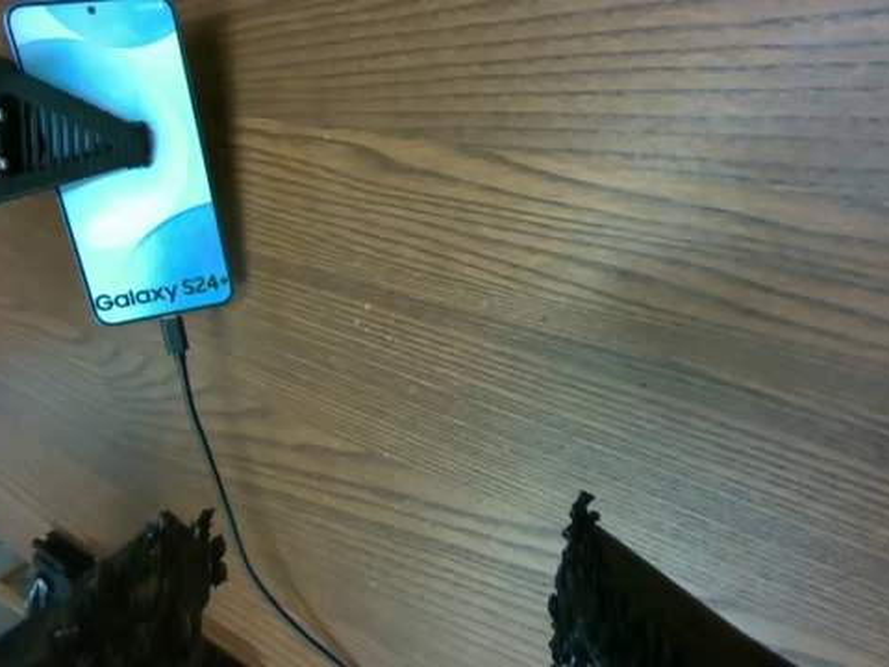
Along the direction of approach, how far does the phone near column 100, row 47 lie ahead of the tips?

about 24.3 centimeters

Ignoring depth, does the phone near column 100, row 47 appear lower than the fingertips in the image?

no

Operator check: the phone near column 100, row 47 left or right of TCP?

left

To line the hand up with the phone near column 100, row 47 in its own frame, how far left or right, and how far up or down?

14.0 centimeters to the left / 7.6 centimeters up

